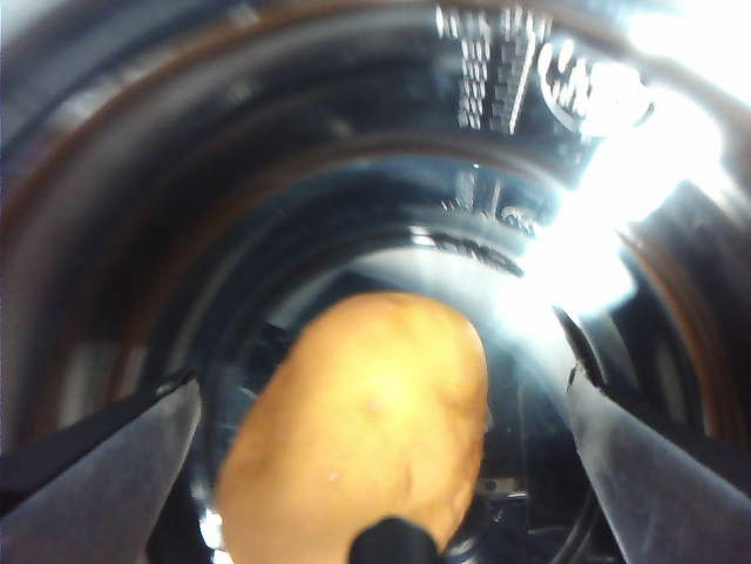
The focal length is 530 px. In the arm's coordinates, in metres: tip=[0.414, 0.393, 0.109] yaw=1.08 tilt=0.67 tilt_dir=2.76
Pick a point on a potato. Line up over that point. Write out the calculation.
Potato: pixel (360, 434)
Going straight down, the gripper lands at: (384, 382)
Offset right in the picture ≈ -0.003 m
Offset up in the picture ≈ -0.013 m
Picture right, in the arm's axes = (cos(yaw), sin(yaw)) = (cos(1.08), sin(1.08)) = (0.471, 0.882)
Picture up, in the arm's axes = (-sin(yaw), cos(yaw)) = (-0.882, 0.471)
Move = offset right × picture right + offset up × picture up = -0.003 × (0.471, 0.882) + (-0.013) × (-0.882, 0.471) = (0.010, -0.009) m
Target = tip + move = (0.414, 0.393) + (0.010, -0.009) = (0.424, 0.384) m
Distance to move = √(0.010² + (-0.009)²) = 0.013 m
Lined up before the move (within 0.02 m)? 0.013 < 0.02, so yes
